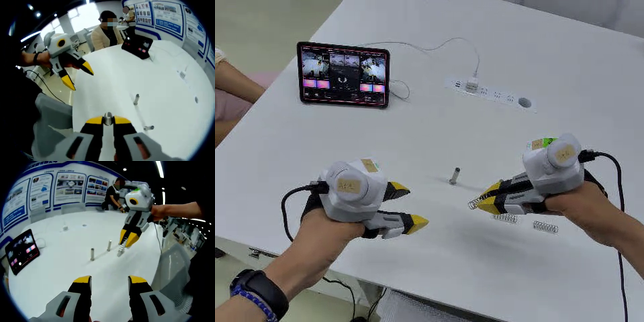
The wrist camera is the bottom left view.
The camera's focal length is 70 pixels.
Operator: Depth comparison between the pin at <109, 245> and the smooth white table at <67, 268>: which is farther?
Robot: The pin.
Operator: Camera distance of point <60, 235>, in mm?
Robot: 380 millimetres.
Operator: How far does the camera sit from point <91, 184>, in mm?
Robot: 1676 millimetres.
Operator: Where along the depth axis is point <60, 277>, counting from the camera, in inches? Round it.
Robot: 7 inches.
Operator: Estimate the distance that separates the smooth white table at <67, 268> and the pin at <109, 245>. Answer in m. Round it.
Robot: 0.21 metres.
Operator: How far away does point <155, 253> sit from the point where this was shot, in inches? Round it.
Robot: 16 inches.
